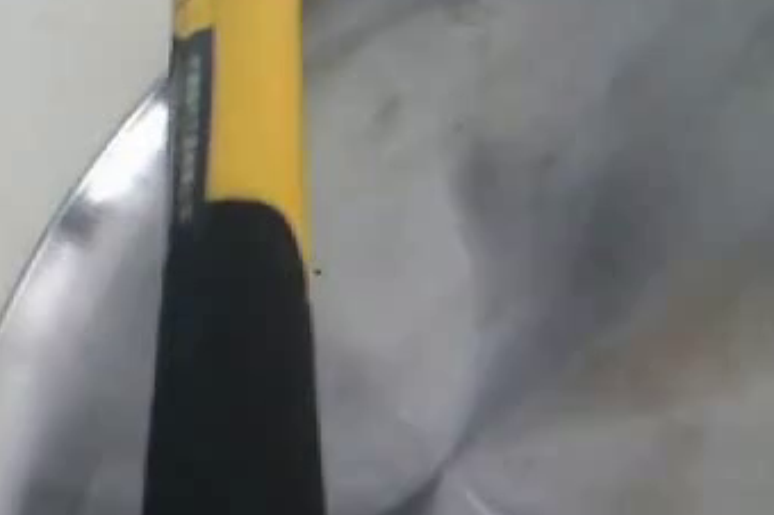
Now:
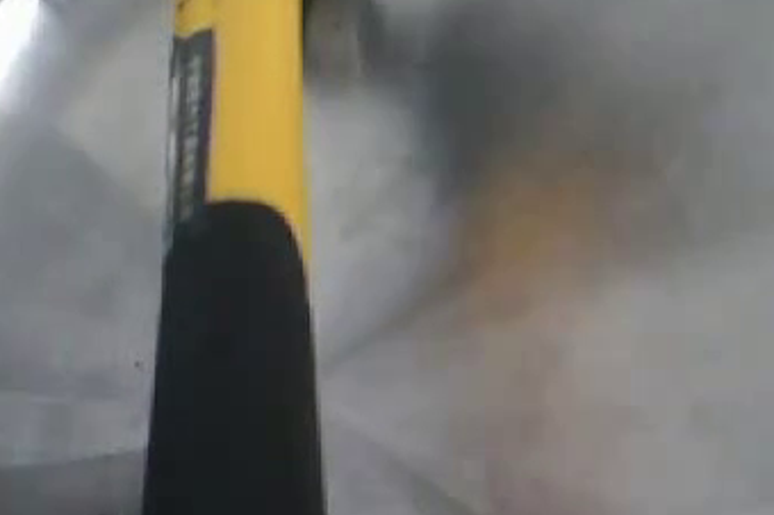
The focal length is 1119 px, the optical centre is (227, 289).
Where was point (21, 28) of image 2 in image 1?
[155, 135]
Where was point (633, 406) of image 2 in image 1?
[772, 482]
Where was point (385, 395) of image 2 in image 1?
[529, 475]
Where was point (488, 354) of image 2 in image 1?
[626, 435]
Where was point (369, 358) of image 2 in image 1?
[511, 441]
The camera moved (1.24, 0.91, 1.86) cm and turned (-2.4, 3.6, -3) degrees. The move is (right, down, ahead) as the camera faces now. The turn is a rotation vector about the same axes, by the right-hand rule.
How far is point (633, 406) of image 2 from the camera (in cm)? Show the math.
Match in image 1: (772, 482)
Lens distortion: small
With the camera's turn undone = (772, 482) rotated by (2.4, -3.6, 3) degrees = (675, 455)
Parallax in y = 455 - 406 = 49 px
Pixels from centre = 455 - 289 = 166 px
Depth = (focal length * move down - pixels from centre * move ahead) / parallax = (1119 * 0.91 - 166 * 1.86) / 49 = (1018.29 - 308.76) / 49 = 709.53 / 49 = 14.5 cm
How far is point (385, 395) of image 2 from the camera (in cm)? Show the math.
Match in image 1: (529, 475)
Lens distortion: small
With the camera's turn undone = (529, 475) rotated by (2.4, -3.6, 3) degrees = (444, 438)
Parallax in x = 444 - 385 = 59 px
Pixels from centre = 444 - 227 = 217 px
Depth = (focal length * move right - pixels from centre * move ahead) / parallax = (1119 * 1.24 - 217 * 1.86) / 59 = (1387.56 - 403.62) / 59 = 983.94 / 59 = 16.7 cm
